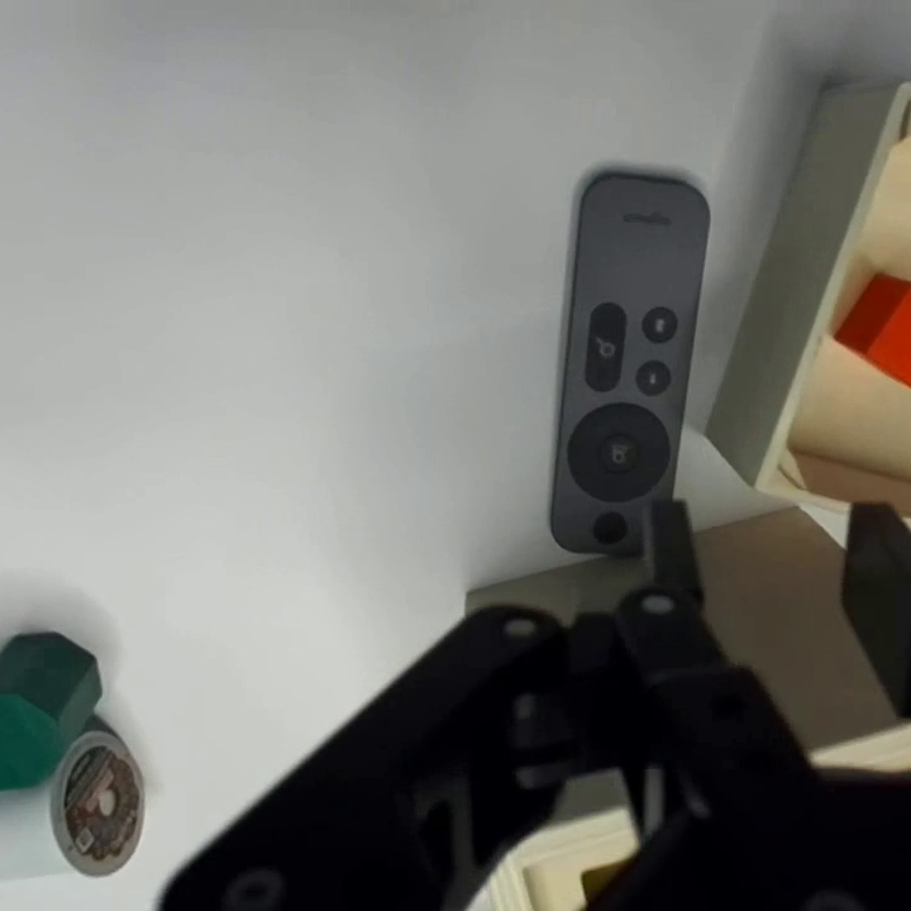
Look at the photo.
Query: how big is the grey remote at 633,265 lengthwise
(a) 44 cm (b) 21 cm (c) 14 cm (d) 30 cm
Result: c
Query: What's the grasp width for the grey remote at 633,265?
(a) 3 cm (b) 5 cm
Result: b
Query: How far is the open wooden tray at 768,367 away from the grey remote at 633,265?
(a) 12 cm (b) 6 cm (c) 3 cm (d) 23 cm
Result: b
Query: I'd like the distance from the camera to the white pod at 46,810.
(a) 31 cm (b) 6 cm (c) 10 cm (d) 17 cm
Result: a
